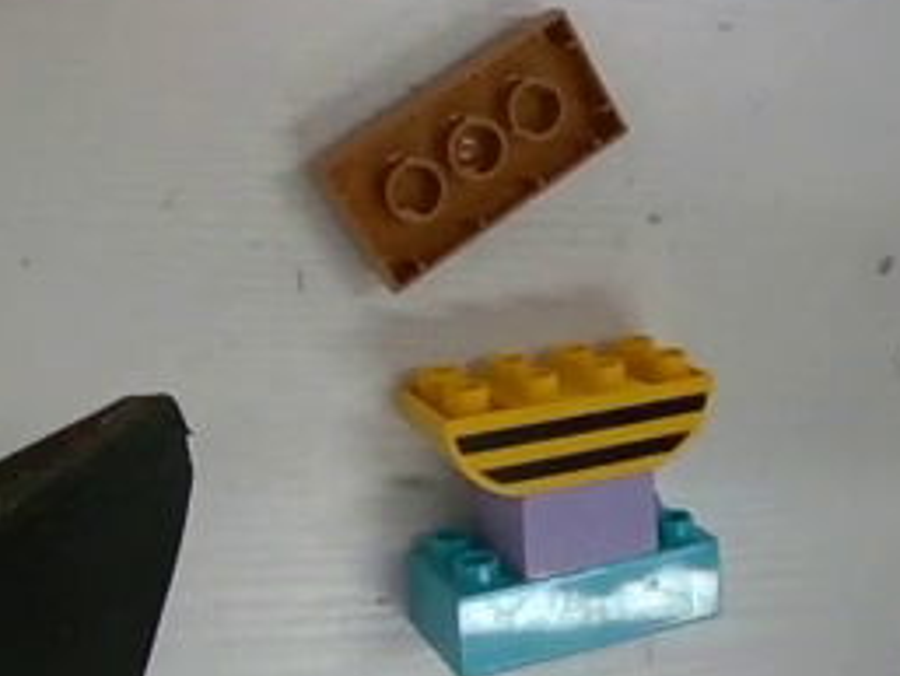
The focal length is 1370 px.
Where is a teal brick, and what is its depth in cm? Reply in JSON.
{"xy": [492, 621], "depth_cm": 28.6}
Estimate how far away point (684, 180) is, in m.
0.327
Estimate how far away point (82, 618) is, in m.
0.122
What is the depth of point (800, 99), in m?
0.339
